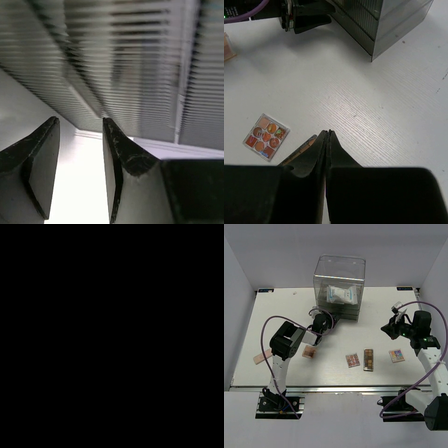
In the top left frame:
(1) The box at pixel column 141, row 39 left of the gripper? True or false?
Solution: False
